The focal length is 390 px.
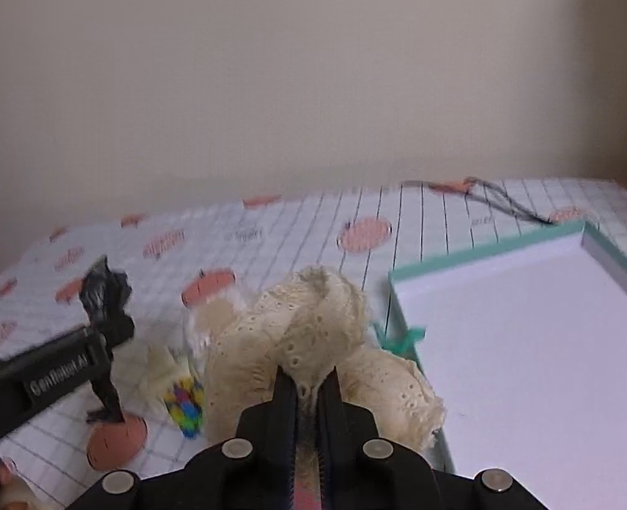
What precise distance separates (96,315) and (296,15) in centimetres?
45.0

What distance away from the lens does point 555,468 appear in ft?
0.59

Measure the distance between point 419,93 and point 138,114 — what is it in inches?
17.40

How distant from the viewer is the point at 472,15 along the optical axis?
15.66 inches

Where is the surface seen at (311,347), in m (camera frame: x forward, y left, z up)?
(0.117, 0.000, -0.028)

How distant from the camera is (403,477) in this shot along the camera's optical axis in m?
0.06

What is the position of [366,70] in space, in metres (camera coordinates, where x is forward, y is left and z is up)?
(0.475, -0.072, 0.249)

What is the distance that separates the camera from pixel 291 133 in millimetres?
550

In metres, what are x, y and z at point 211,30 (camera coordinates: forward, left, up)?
(0.467, 0.141, 0.321)

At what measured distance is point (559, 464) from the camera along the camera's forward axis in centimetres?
18.0

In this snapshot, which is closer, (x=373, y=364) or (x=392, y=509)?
(x=392, y=509)

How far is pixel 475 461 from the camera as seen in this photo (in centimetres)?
20.0

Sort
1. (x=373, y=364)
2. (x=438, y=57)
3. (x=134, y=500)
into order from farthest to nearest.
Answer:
(x=438, y=57) → (x=373, y=364) → (x=134, y=500)

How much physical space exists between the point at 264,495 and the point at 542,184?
0.51 m

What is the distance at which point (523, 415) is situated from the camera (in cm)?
21.6

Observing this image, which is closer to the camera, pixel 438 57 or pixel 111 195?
pixel 438 57

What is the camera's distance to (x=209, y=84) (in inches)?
20.52

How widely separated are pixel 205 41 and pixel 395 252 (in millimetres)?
399

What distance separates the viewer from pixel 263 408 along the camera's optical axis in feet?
0.32

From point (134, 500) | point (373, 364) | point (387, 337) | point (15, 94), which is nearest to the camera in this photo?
point (134, 500)

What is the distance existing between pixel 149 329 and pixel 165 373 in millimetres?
92

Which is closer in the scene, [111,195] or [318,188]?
[318,188]

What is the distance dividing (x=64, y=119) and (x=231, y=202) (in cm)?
39.8
